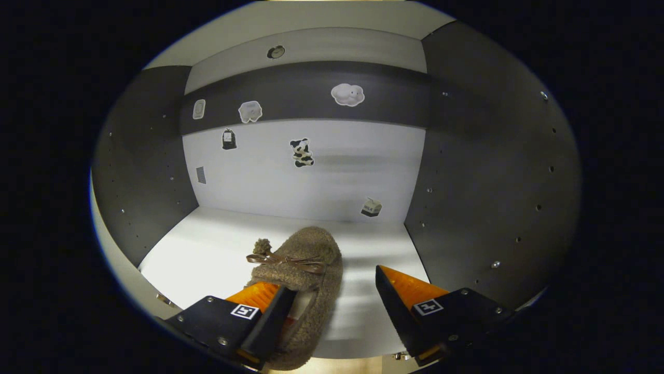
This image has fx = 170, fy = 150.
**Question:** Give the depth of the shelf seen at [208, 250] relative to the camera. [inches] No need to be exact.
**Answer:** About 8 inches

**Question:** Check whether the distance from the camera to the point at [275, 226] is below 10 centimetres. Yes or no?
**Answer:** No

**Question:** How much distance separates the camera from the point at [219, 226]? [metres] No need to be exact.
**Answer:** About 0.28 metres

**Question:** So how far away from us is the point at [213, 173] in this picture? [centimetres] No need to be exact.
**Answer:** About 28 centimetres

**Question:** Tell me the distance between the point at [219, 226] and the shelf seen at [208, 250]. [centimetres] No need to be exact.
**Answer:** About 8 centimetres

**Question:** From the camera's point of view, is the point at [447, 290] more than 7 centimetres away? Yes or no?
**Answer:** Yes

